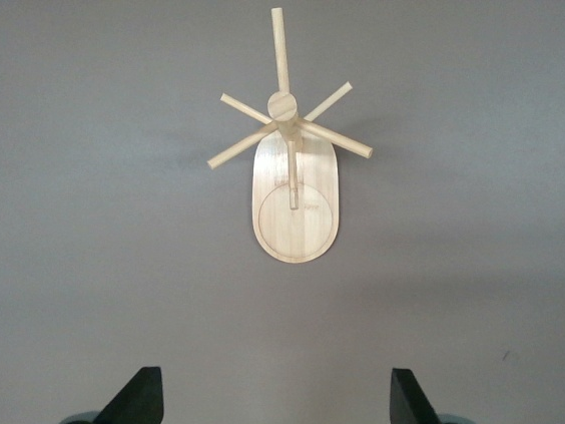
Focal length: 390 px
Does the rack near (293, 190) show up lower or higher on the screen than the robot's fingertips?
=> Higher.
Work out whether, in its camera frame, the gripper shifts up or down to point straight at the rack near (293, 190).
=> Up.
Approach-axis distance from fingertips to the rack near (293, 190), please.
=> 41.3 centimeters.
